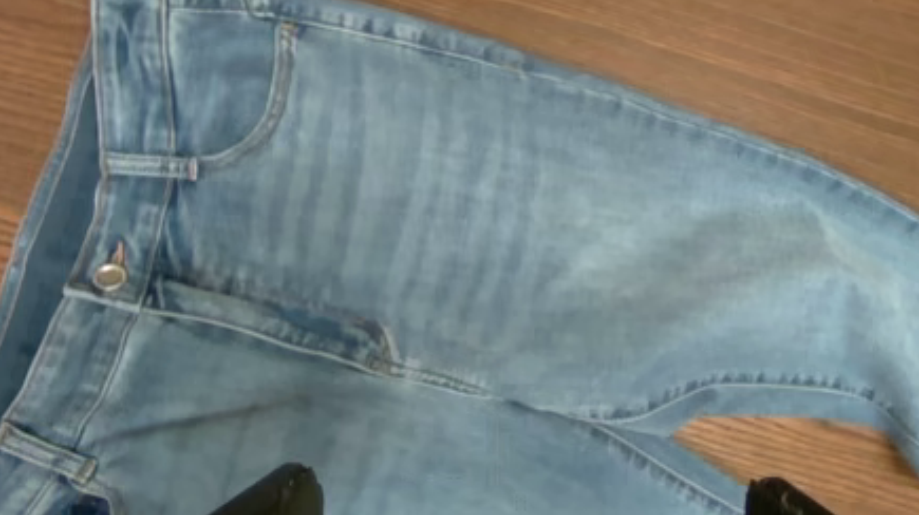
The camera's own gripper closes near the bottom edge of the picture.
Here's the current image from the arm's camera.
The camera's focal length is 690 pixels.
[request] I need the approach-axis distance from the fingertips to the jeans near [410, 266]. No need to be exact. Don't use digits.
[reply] thirty-one centimetres
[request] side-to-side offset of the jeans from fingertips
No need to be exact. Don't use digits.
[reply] left by eight centimetres
